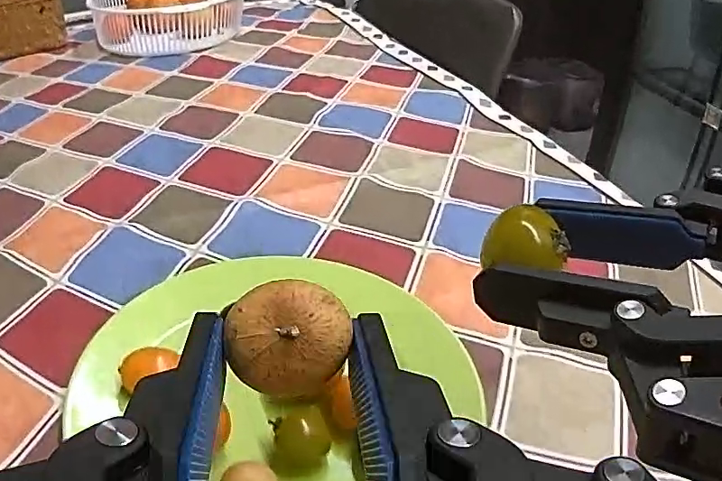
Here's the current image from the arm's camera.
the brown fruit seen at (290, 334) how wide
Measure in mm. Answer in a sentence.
In reality, the brown fruit seen at (290, 334) is 26 mm wide.
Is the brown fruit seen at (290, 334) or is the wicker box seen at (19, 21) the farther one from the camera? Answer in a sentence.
Between the brown fruit seen at (290, 334) and the wicker box seen at (19, 21), the greater distance from the camera belongs to the wicker box.
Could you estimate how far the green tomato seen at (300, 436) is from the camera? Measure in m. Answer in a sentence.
The green tomato seen at (300, 436) is at a depth of 0.242 m.
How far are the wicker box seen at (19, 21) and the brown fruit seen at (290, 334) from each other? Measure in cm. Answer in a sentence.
The wicker box seen at (19, 21) and the brown fruit seen at (290, 334) are 86.2 cm apart.
